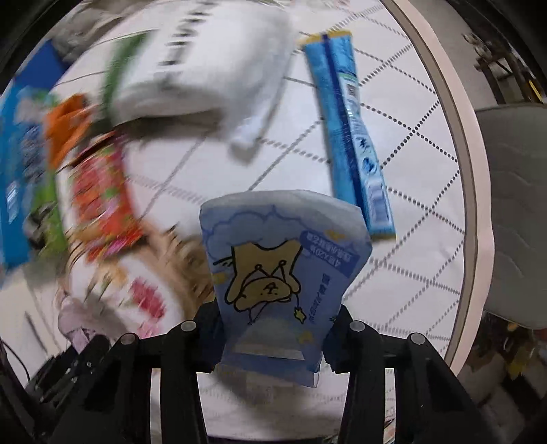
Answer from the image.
Along the camera's viewing axis, point (137, 245) is 15.1 centimeters out.
Relative to the camera, point (171, 199) sits at a depth of 14.2 centimeters.
distance from point (171, 199) to point (234, 309) is roughly 10.0 centimeters
Point (310, 154) sits 12.8 centimeters from the camera.
